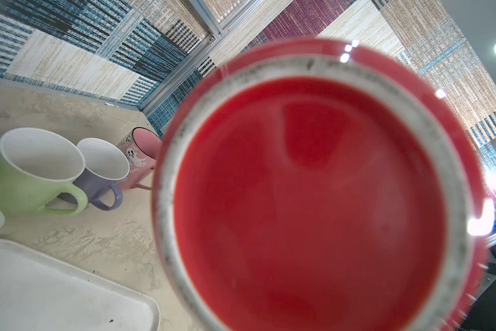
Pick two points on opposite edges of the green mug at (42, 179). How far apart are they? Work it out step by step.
Actual size ≈ 12.2 cm
Edge pixels: (40, 129), (44, 214)
Apparent size = √((44 - 40)² + (214 - 129)²) = 85 px
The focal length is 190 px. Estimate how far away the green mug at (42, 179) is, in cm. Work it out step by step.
Depth = focal length × actual size / apparent size = 190 × 12.2 / 85 = 27.3 cm
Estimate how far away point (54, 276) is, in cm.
27.4
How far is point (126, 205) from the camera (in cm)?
43.6
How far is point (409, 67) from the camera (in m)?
0.587
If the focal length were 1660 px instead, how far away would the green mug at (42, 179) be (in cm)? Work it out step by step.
Depth = focal length × actual size / apparent size = 1660 × 12.2 / 85 = 238.3 cm
